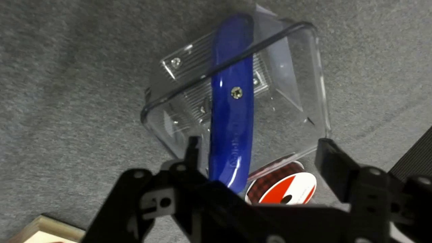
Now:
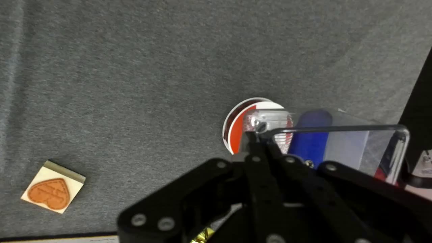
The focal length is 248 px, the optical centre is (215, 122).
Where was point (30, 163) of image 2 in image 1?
[15, 218]
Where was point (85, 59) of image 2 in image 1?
[134, 104]
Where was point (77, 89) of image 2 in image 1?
[111, 137]
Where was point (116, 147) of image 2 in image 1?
hidden
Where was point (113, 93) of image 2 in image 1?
[153, 145]
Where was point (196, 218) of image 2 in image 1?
on the gripper
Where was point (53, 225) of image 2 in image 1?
out of view
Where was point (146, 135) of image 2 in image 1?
hidden
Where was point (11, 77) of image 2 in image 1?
[19, 115]
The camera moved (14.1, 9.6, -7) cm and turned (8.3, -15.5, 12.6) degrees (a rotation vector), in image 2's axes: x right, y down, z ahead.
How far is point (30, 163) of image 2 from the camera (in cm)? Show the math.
In image 1: (15, 218)
Lens distortion: small
Without the rotation = (15, 218) rotated by (-8.3, 15.5, -12.6) degrees = (123, 276)
Parallax in y = 276 - 163 = 113 px
Pixels from centre = 276 - 122 = 154 px
Depth = (focal length * move down - pixels from centre * move ahead) / parallax = (248 * 9.6 - 154 * (-7)) / 113 = (2380.8 - (-1078)) / 113 = 3458.8 / 113 = 30.6 cm
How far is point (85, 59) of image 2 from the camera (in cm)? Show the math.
In image 1: (134, 104)
Lens distortion: small
Without the rotation = (134, 104) rotated by (-8.3, 15.5, -12.6) degrees = (205, 150)
Parallax in x = 205 - 85 = 120 px
Pixels from centre = 205 - 215 = -10 px
Depth = (focal length * move right - pixels from centre * move ahead) / parallax = (248 * 14.1 - (-10) * (-7)) / 120 = (3496.8 - 70) / 120 = 3426.8 / 120 = 28.6 cm
